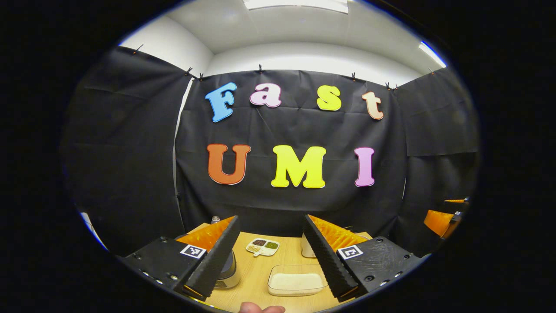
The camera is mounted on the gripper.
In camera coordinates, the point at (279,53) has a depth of 39.8 in.
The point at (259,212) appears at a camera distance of 32.9 in.
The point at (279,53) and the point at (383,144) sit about 52.5 in from each other.
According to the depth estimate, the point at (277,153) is 34.8 in from the camera.
